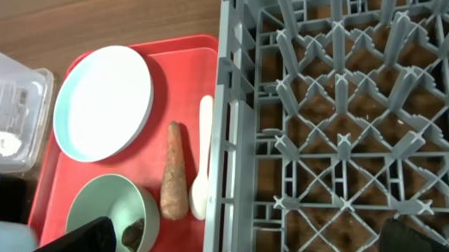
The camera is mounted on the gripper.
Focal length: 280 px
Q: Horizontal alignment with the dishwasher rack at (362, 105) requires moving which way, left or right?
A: right
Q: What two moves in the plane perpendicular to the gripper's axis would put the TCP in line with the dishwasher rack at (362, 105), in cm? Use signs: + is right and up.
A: [12.6, -3.1]
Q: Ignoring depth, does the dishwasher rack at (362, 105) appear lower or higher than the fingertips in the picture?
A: higher
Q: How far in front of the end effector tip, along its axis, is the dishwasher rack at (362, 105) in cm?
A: 21.9
